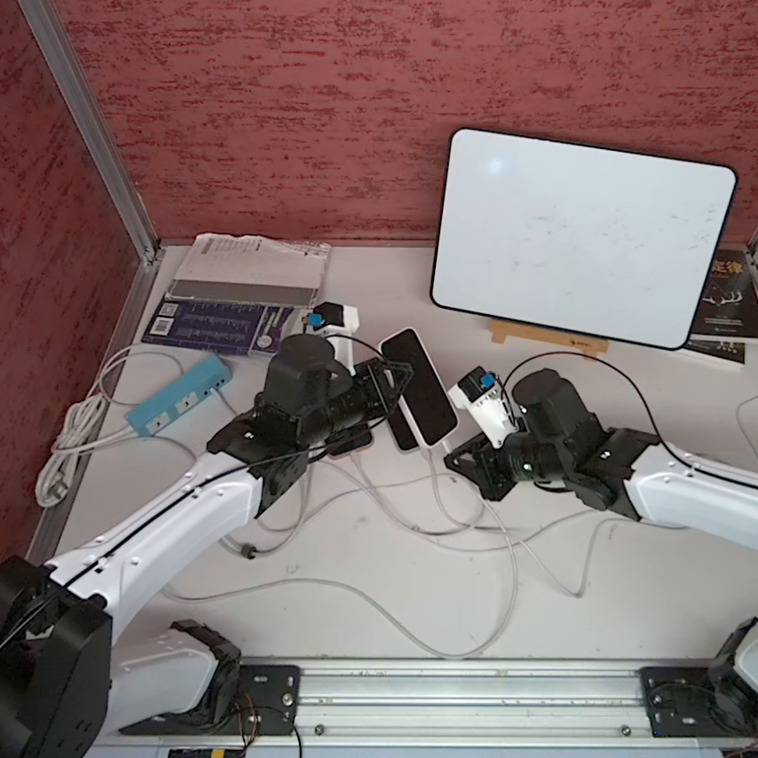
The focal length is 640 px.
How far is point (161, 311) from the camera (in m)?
1.098
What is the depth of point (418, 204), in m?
1.203
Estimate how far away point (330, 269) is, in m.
1.193
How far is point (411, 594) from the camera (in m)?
0.835
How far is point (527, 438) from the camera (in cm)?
74.3
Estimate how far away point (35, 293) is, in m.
0.922
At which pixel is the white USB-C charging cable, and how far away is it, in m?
(508, 620), 0.799 m
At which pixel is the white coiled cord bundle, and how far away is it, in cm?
(49, 486), 91.6 cm
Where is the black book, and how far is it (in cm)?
(728, 319), 109.1 cm
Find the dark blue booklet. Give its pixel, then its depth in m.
(241, 327), 1.069 m
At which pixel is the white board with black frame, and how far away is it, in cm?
(623, 246), 96.9 cm
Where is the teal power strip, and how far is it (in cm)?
(147, 418), 95.1 cm
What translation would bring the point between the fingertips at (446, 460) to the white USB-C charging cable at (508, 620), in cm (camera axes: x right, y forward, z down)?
7.5, -4.1, 19.0
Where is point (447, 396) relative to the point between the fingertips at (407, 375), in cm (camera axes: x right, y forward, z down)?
5.0, -3.0, 2.3
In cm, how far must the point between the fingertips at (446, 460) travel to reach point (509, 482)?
10.3
